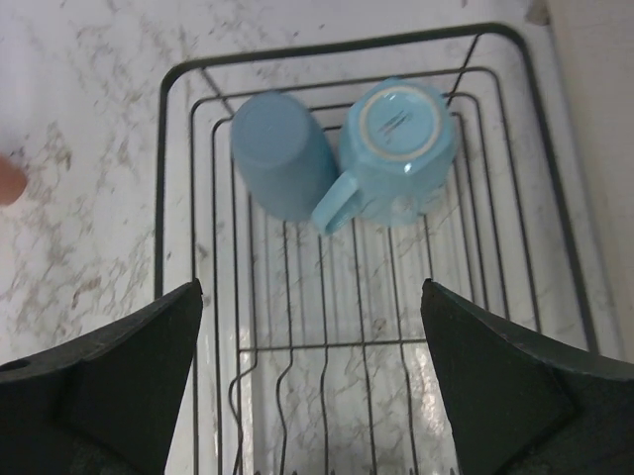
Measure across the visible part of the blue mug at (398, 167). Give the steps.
Actual size ≈ 7.1 cm
Endpoints: (338, 146), (443, 183)
Size in the image = √((443 − 338)² + (183 − 146)²) = 111 px
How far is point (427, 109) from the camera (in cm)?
22.2
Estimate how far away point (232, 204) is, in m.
0.372
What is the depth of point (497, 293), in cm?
32.9
